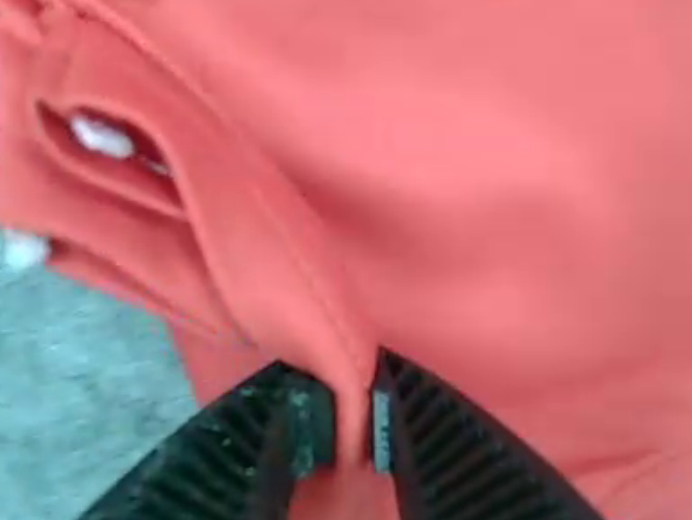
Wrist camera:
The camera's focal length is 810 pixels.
- the surface at 682,377 vs the surface at 432,94 depth delta: 3.0 cm
- the surface at 158,416 vs the surface at 162,128 depth delta: 6.0 cm
- the surface at 499,278 vs the surface at 363,429 depth delta: 3.1 cm
- the surface at 289,117 z-depth: 14.2 cm
